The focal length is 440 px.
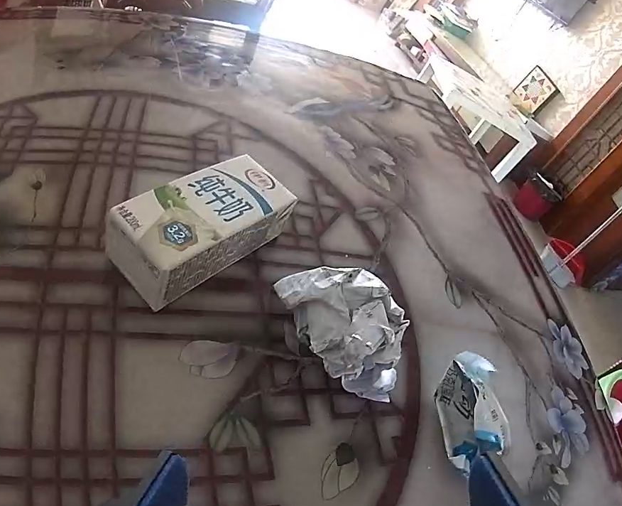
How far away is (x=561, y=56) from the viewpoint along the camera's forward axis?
242.3 cm

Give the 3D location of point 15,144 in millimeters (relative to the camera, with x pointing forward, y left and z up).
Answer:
(274, 223, 96)

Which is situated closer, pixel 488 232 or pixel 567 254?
pixel 488 232

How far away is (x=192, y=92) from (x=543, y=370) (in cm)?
41.4

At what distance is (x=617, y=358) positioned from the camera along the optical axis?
1.887 meters

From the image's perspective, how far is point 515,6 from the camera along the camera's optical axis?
9.219ft

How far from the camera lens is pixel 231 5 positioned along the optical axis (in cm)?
172.8

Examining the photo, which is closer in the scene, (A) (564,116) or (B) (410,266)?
(B) (410,266)

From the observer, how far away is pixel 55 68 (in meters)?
0.355

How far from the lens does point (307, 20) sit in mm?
3130

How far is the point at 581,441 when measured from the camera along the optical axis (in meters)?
0.296

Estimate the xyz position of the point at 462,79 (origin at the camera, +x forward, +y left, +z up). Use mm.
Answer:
(2120, -780, 964)

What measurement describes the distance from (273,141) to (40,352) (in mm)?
266

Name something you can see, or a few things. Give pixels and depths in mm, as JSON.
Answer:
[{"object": "patterned table", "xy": [47, 408], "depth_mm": 173}, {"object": "crumpled paper ball", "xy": [348, 330], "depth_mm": 222}, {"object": "white milk carton", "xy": [199, 227], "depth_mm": 233}, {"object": "blue-white wrapper", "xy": [469, 411], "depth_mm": 234}]

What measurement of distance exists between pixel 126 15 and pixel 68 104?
24.8 centimetres

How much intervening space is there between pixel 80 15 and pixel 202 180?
0.411 metres

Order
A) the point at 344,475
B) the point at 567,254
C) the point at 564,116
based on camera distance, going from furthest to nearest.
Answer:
the point at 564,116 > the point at 567,254 > the point at 344,475

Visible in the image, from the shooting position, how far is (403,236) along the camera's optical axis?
36.8 centimetres
